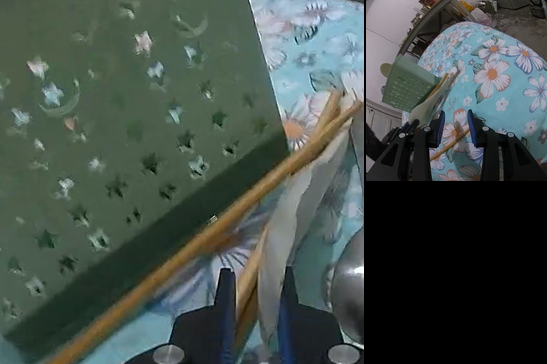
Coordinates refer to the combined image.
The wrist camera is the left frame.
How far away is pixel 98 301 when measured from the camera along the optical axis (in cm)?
17.8

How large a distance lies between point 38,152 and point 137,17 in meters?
0.06

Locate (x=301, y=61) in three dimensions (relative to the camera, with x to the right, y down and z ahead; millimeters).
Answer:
(82, -86, 261)

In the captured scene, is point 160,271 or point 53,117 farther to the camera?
point 160,271

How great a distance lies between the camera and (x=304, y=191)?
154 mm

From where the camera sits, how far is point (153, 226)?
180mm

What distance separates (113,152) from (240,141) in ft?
0.20

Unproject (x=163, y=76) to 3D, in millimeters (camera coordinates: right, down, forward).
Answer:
(-8, -41, 153)

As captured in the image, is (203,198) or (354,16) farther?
(354,16)

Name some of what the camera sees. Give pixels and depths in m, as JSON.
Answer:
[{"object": "pale white rice paddle", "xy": [309, 186], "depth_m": 0.156}, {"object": "green star-cut utensil holder", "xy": [47, 159], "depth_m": 0.145}]

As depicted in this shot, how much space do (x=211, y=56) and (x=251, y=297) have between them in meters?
0.10

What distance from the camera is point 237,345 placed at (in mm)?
133

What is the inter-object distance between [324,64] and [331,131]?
9.1 centimetres

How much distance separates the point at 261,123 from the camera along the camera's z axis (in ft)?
0.61

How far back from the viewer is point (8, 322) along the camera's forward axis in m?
0.16

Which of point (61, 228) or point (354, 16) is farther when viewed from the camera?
point (354, 16)

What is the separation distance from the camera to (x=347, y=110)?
20.0cm

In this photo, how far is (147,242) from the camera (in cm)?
18.1
